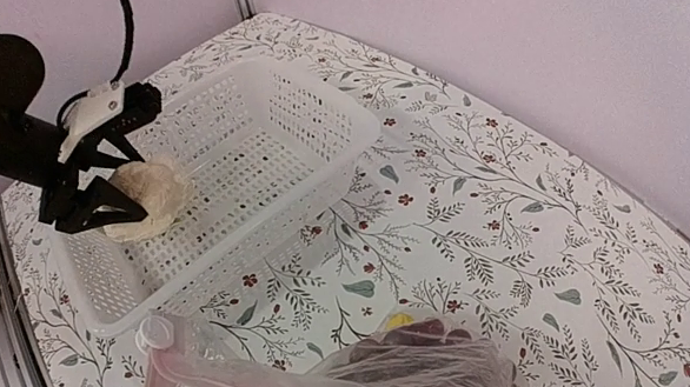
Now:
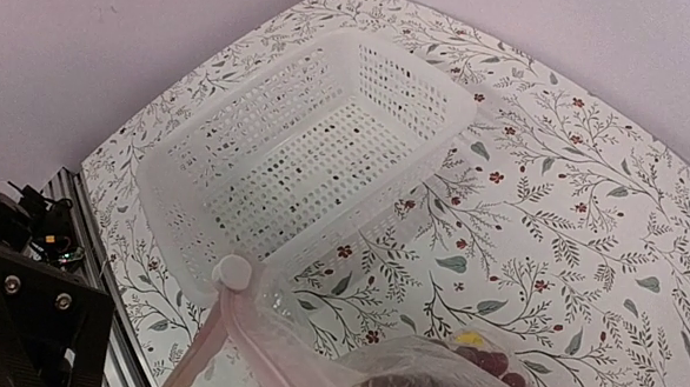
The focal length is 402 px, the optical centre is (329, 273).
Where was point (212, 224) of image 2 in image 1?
[121, 256]
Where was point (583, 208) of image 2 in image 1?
[496, 226]
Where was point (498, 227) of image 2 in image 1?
[407, 249]
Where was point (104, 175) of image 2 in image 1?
[21, 207]
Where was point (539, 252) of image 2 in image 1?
[451, 272]
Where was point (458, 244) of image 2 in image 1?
[366, 268]
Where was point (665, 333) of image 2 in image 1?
[590, 344]
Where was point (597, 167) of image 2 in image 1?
[510, 184]
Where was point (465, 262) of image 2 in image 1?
[373, 286]
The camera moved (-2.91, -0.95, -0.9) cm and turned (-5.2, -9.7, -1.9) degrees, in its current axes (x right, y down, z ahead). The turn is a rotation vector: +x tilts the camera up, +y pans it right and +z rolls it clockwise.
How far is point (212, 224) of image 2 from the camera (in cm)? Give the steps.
Same point in image 1: (121, 256)
Lens distortion: too large to triangulate
Depth ≈ 51.2 cm
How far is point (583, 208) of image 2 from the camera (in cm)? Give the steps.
Same point in image 1: (496, 226)
Lens distortion: too large to triangulate
Depth ≈ 39.0 cm
